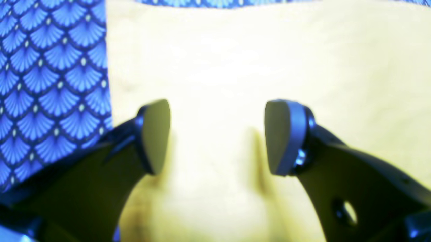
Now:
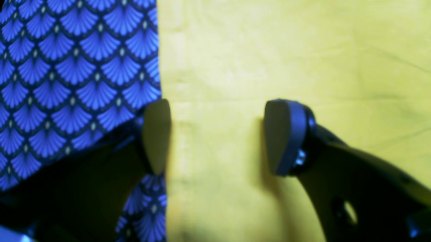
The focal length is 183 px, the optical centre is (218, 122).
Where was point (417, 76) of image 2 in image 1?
hidden
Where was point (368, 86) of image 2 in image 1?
hidden
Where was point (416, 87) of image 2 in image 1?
hidden
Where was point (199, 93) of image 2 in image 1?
[161, 192]
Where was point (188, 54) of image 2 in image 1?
hidden
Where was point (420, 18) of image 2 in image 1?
[346, 117]
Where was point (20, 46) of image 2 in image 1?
out of view
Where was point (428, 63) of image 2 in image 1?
hidden
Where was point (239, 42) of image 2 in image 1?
[195, 143]
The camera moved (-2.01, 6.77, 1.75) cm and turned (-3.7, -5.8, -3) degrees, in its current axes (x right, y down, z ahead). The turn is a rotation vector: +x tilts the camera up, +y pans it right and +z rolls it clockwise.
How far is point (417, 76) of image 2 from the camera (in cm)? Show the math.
In image 1: hidden, so can't triangulate
Estimated depth ≈ 12.8 cm
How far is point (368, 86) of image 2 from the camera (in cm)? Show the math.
In image 1: hidden, so can't triangulate
Estimated depth ≈ 13.1 cm
